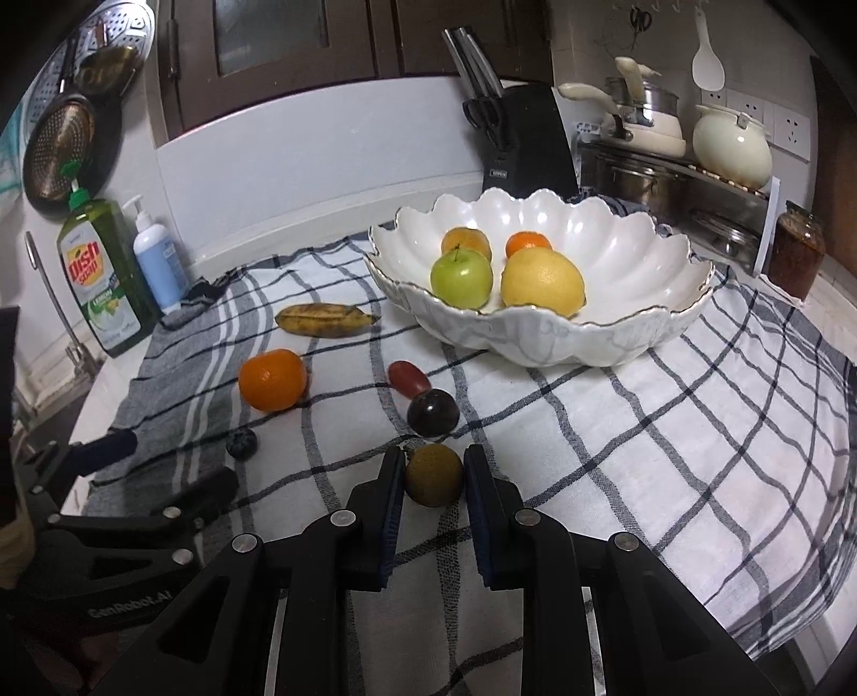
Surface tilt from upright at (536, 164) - 0 deg
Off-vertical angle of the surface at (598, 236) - 38 deg
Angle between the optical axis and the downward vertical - 52 deg
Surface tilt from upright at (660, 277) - 39 deg
